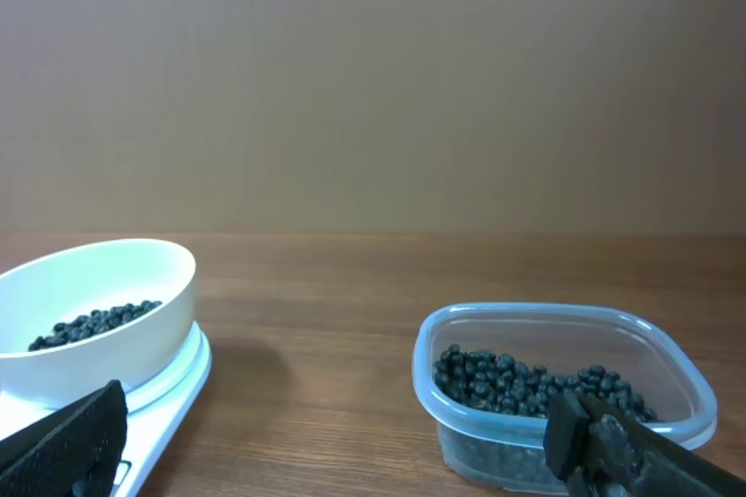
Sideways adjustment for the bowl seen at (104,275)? The left-right offset of the bowl seen at (104,275) with respect to the end effector is 22.1 cm to the left.
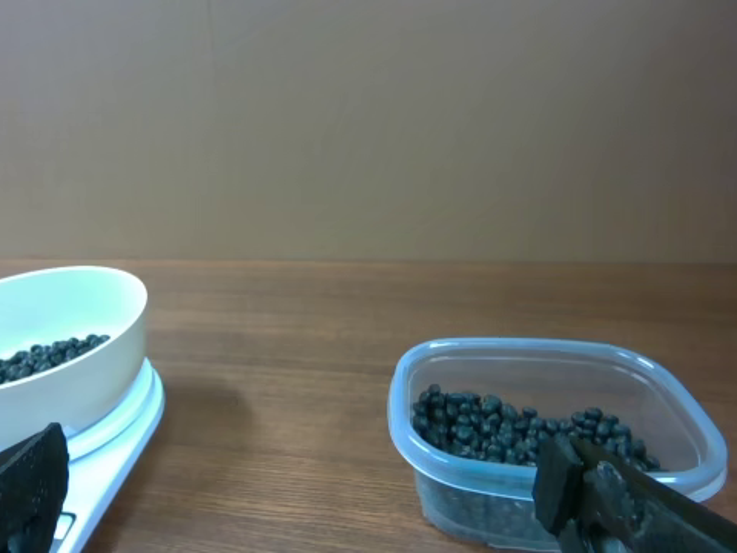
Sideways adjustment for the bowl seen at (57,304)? The left-right offset of the bowl seen at (57,304) with respect to the end effector is 21.1 cm to the left.
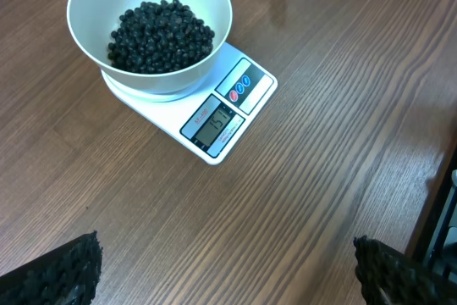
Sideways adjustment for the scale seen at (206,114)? The left-right offset of the scale seen at (206,114) with respect to the end effector is 3.5 cm to the left.
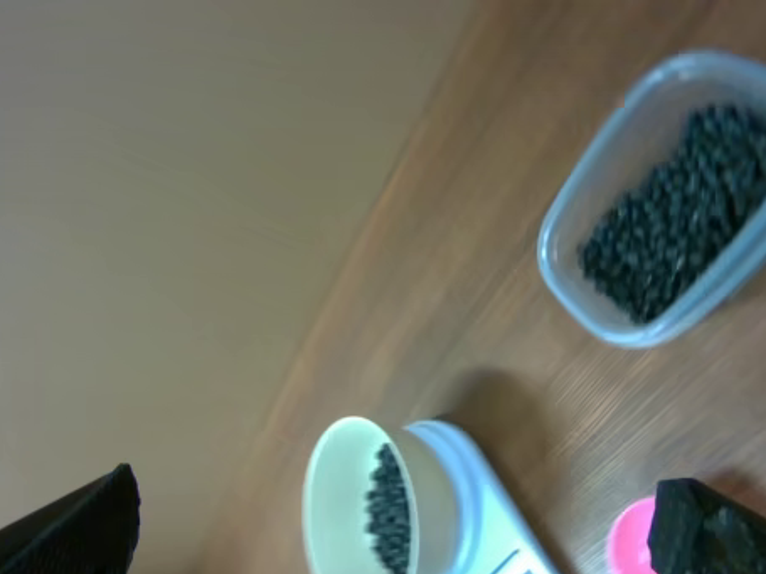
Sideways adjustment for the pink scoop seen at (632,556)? The left-right offset of the pink scoop seen at (632,556) with respect to the end effector is 14.3 cm to the right.
